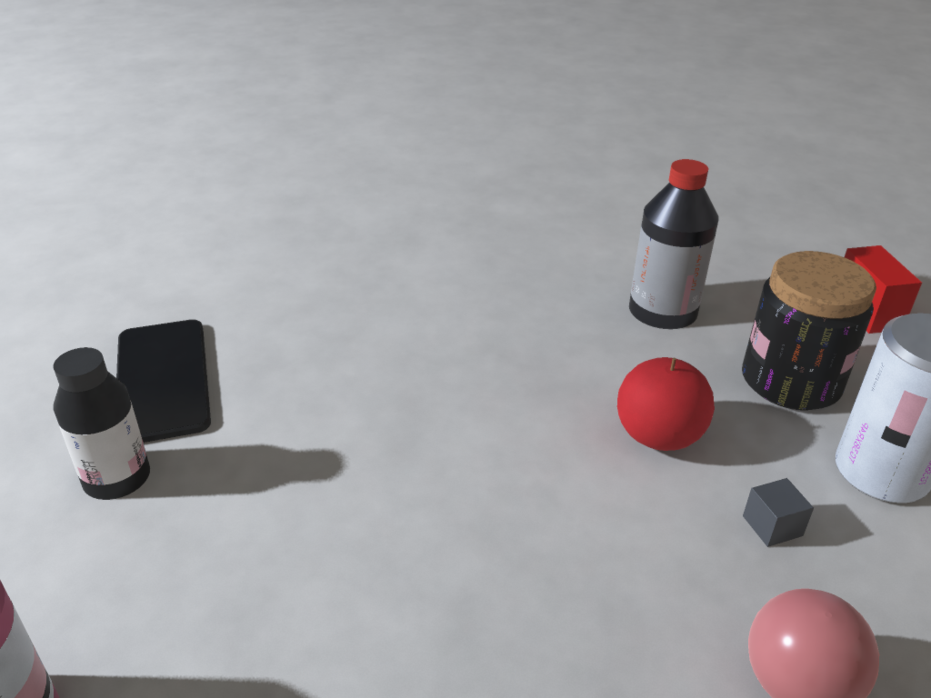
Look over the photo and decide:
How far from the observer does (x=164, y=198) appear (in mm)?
946

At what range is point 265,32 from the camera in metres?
1.40

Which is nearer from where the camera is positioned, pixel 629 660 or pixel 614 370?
pixel 629 660

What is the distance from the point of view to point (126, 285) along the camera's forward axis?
80.9cm

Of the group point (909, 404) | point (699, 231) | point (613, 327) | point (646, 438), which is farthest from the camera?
point (613, 327)

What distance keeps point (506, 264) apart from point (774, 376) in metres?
0.29

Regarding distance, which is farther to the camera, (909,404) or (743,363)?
(743,363)

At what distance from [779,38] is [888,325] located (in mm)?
1006

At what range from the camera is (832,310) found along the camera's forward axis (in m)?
0.62

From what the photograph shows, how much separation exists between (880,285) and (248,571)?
22.31 inches

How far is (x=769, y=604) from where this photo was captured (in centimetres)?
47.6

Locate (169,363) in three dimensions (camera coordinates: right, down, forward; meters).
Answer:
(-0.242, 0.012, 0.705)

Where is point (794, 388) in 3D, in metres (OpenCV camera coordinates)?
(0.253, 0.030, 0.663)

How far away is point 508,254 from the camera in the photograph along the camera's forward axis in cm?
86.2

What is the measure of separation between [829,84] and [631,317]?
69.8 cm

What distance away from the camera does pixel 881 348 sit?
1.846 feet

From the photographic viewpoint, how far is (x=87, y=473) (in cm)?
58.3
